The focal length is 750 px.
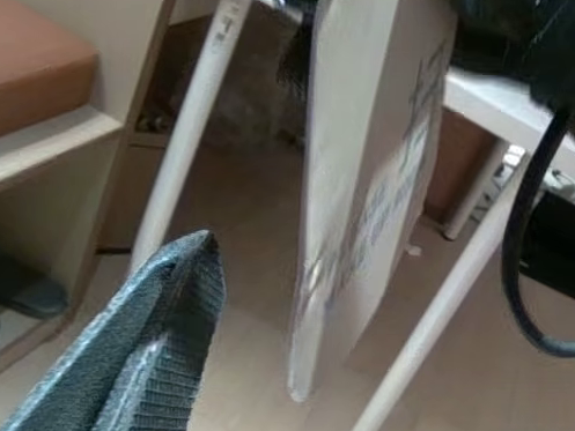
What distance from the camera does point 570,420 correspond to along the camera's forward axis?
1.775 metres

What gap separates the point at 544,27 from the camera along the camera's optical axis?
0.181 metres

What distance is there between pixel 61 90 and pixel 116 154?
0.451 ft

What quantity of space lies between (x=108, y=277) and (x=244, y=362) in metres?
0.310

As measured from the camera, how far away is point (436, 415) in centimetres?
156.8

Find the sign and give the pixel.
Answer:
(368, 141)

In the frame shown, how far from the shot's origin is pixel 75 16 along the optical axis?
1.126 m

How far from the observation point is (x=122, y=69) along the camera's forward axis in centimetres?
113.1

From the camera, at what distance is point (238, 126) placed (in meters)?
1.997

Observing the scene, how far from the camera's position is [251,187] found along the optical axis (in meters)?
1.935

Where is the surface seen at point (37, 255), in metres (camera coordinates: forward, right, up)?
(1.323, -0.399, -0.070)

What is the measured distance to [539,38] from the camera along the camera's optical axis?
183 mm

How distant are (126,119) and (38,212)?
0.237 meters

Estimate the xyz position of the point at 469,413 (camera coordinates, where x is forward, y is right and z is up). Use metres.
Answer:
(1.623, 0.402, -0.443)
